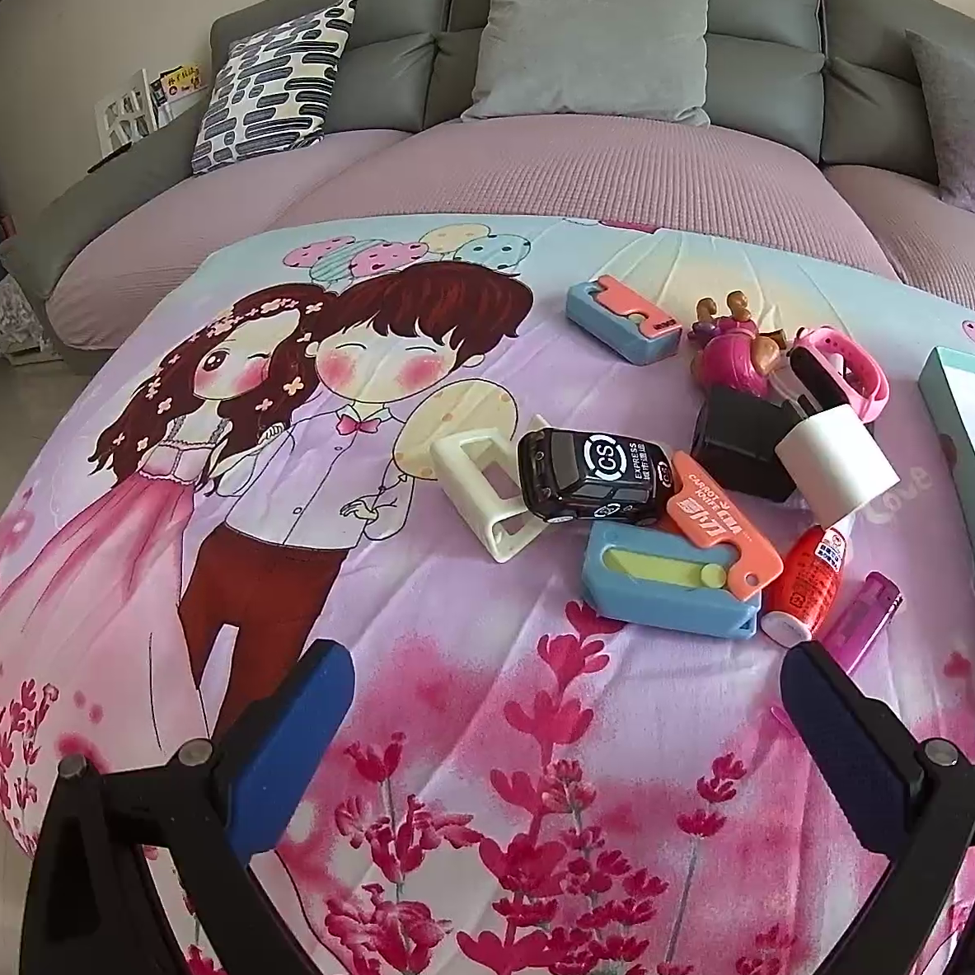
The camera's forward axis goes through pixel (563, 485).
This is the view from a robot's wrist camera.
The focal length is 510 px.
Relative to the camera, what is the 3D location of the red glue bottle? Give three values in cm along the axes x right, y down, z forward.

[8.9, 3.8, 17.5]

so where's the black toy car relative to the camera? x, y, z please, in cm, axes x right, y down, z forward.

[0.3, -0.9, 17.4]

